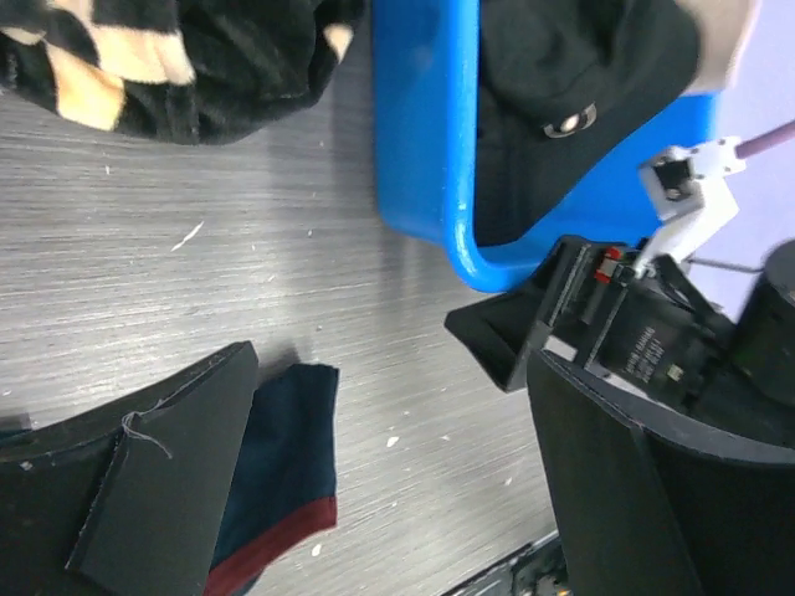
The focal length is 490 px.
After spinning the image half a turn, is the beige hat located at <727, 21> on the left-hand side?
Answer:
yes
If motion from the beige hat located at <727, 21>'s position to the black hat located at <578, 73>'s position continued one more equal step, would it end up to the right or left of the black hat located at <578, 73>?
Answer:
left
